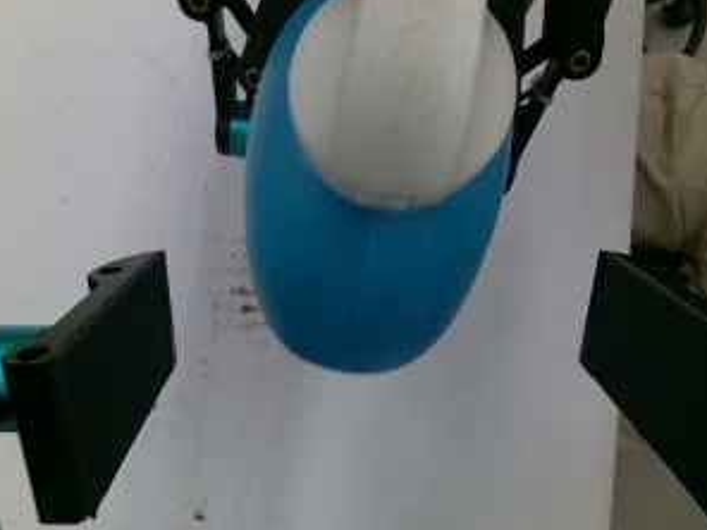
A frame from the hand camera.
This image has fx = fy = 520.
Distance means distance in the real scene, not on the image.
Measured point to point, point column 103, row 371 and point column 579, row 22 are 0.133 m apart.
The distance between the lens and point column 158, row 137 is 0.336 m.
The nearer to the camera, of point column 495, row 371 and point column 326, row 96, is point column 326, row 96.
